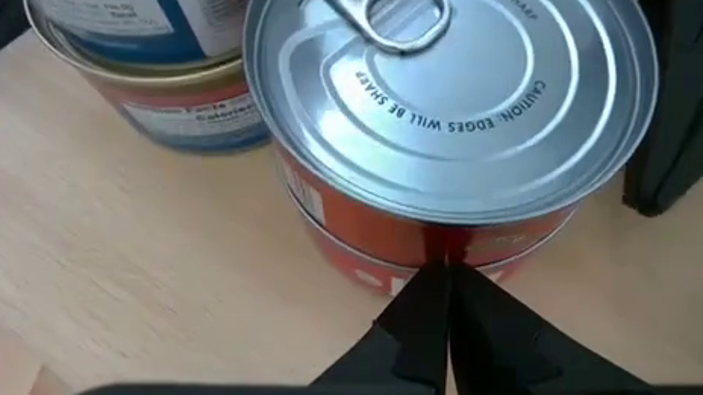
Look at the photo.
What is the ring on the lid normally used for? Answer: Pulling the lid open.
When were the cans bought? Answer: Can't tell from the photo.
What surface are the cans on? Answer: They are on a light, wood-look surface.
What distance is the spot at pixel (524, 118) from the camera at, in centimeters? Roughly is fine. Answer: approximately 9 cm
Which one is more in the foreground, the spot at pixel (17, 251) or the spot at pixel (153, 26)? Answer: the spot at pixel (153, 26)
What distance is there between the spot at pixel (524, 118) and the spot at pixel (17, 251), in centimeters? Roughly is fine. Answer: approximately 16 cm
